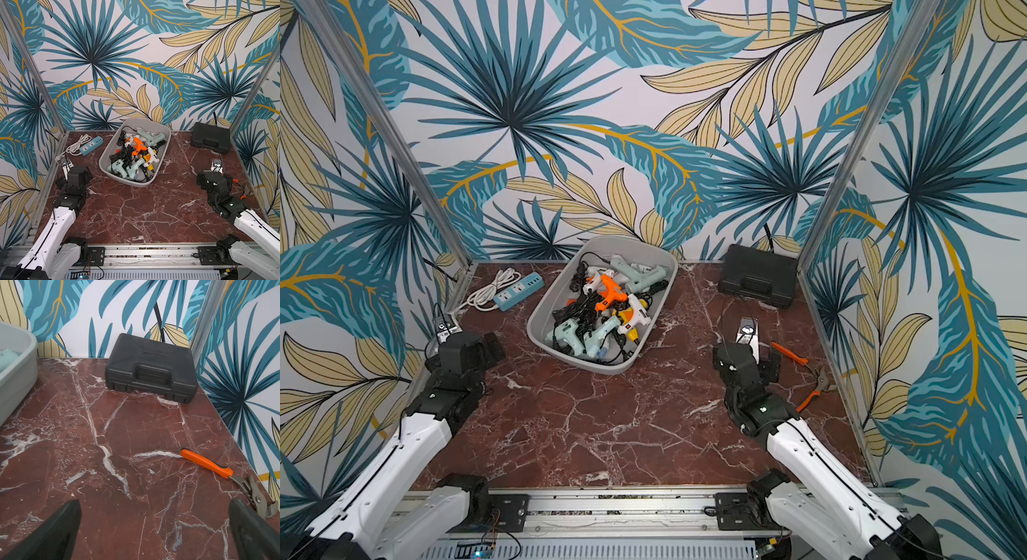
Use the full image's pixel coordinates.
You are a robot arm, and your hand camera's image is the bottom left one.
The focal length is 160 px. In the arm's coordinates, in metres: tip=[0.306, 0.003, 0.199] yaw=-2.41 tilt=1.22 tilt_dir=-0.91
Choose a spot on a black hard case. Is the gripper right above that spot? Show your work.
Black hard case: pixel (151, 374)
Spot straight below the gripper: (132, 547)
Offset right in the image: about 0.012 m
Offset up in the image: about 0.321 m
Image right, in the arm's axes = (cos(yaw), sin(yaw)) = (cos(-2.41), sin(-2.41)) = (-0.744, -0.668)
Image up, in the arm's axes = (-sin(yaw), cos(yaw)) = (0.668, -0.744)
Move = offset right * image right + offset up * image up = 0.012 * (-0.744, -0.668) + 0.321 * (0.668, -0.744) = (0.206, -0.247) m
Goal = tip + move = (0.306, 0.003) + (0.206, -0.247) = (0.512, -0.244) m
Distance to move = sqrt(0.206^2 + (-0.247)^2) = 0.322 m
Lined up (within 0.02 m)? 0.322 >= 0.02, so no
